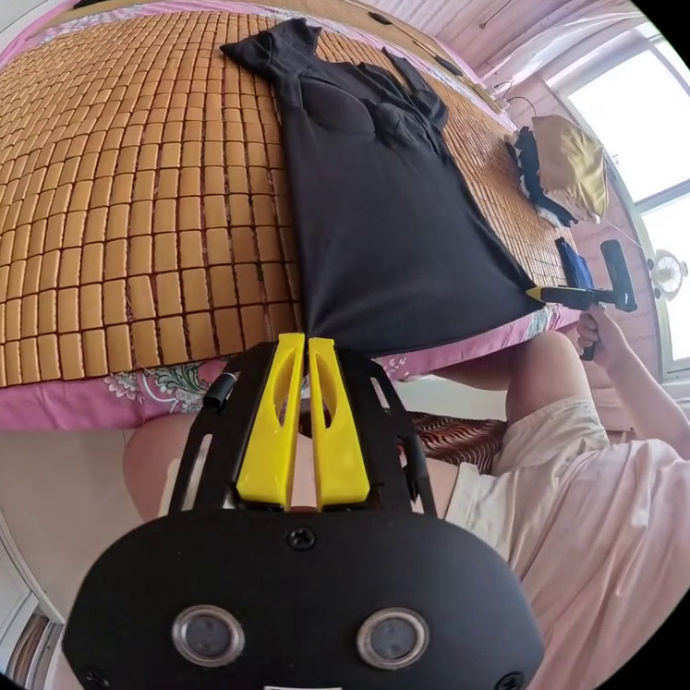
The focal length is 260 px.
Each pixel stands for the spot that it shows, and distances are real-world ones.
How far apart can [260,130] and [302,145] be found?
0.082 meters

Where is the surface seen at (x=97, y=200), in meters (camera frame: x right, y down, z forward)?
(-0.323, -0.191, 0.206)

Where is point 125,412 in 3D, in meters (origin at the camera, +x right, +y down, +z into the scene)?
(-0.265, 0.088, 0.239)

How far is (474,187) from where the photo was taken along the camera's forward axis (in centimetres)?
64.1

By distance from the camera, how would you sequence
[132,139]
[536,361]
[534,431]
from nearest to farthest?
[132,139]
[534,431]
[536,361]

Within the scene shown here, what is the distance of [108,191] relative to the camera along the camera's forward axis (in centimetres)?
21.4

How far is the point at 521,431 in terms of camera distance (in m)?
0.497

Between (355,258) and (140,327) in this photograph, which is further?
(355,258)

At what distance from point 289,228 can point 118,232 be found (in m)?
0.234

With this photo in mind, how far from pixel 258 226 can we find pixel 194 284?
0.119m

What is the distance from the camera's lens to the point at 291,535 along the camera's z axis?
0.048m

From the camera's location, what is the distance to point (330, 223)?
1.138 feet

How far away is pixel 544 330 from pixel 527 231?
374 mm

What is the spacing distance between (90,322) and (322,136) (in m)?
0.459

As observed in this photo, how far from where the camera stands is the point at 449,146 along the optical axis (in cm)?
64.8

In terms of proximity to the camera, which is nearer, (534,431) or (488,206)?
(534,431)

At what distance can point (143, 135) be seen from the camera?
0.236m

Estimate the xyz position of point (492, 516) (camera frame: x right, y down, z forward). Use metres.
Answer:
(0.231, 0.258, 0.313)

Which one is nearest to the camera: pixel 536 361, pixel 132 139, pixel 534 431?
pixel 132 139

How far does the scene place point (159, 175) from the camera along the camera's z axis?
25.1cm

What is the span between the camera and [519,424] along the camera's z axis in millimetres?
514

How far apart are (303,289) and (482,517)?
1.373 feet

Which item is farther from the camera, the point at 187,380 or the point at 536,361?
the point at 536,361
